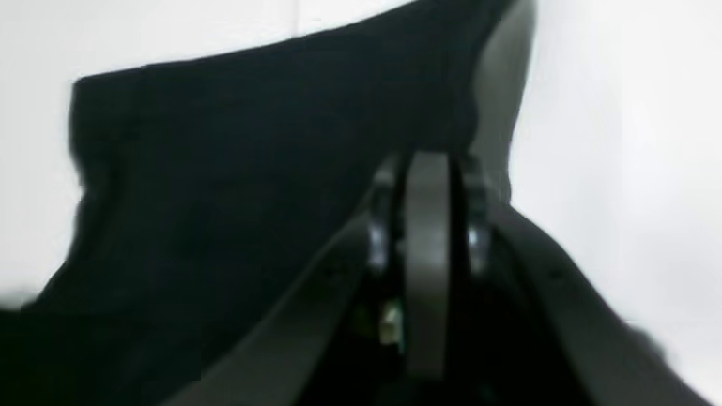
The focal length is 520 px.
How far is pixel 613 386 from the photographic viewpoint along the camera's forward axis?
5.7cm

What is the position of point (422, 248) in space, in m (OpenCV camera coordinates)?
(0.011, 0.008, 0.093)

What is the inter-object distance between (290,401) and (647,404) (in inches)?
1.65

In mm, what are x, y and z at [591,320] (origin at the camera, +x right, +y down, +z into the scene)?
(33, 17, 69)

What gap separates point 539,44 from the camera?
20.1 cm

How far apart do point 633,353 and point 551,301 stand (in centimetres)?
1.4

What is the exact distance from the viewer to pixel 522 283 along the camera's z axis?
81 mm

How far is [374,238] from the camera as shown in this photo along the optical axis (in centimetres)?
9.4

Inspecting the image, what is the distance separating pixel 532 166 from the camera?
194 mm

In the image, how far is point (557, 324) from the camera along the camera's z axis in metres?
0.069

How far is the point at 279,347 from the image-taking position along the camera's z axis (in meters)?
0.072

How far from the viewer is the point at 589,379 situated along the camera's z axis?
0.058 meters

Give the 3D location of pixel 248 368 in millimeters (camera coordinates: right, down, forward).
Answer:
(-14, 22, 69)

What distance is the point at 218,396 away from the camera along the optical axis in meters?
0.064
